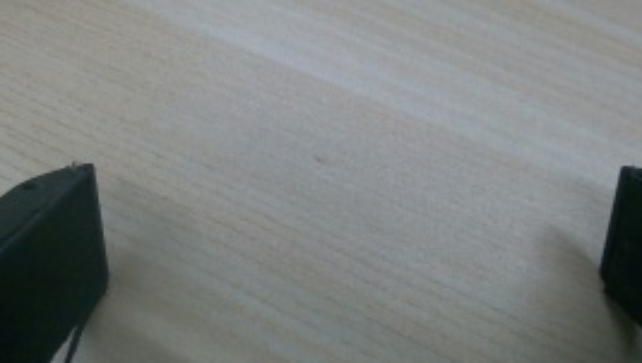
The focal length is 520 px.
<question>Depth estimate for the spot at (x=150, y=318), please. I need it in m.</question>
<answer>0.097</answer>
<question>If I'm looking through this camera, how far away is the spot at (x=30, y=349) (m)?</question>
<answer>0.066</answer>
<question>How far away from the viewer does the spot at (x=585, y=304) sit (m)?</question>
<answer>0.100</answer>
<question>Tell me how far it is between the spot at (x=580, y=121) and the spot at (x=30, y=349). I need it in m.</question>
<answer>0.112</answer>
<question>How far from the camera would you say the spot at (x=203, y=340) is (m)?</question>
<answer>0.096</answer>
<question>Judge whether the spot at (x=8, y=68) lies more than 0.08 meters away from the camera. (Y/N)</question>
<answer>Y</answer>
<question>Estimate how far the spot at (x=150, y=318) lies from the spot at (x=585, y=304) in the physical scene. I need it in m.</question>
<answer>0.081</answer>
<question>Please report the distance between the lens and the spot at (x=376, y=299). I need it in m.</question>
<answer>0.100</answer>
